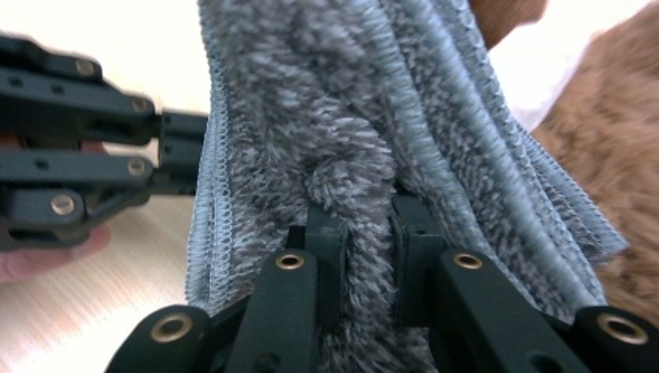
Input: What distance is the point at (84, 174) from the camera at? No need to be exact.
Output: About 4 inches
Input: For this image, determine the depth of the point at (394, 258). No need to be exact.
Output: About 3 inches
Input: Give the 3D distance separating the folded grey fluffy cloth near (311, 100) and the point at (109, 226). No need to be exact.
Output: About 6 inches
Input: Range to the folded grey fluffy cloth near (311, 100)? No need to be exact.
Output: About 3 inches
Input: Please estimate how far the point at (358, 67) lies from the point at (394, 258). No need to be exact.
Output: About 2 inches
